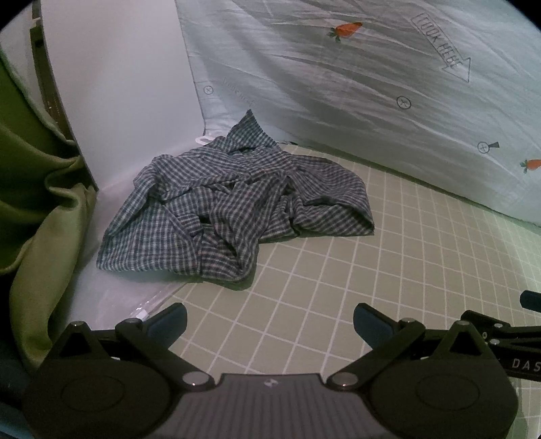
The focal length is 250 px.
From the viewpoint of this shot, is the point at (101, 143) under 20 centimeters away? no
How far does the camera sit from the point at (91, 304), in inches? About 11.6 inches.
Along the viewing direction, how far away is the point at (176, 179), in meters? It's 0.419 meters away.
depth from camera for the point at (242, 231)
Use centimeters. About 34.4 centimeters.
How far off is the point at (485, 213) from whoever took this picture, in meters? Maybe 0.438 meters.
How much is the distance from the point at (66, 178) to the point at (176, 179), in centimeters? I get 24.1 centimeters.
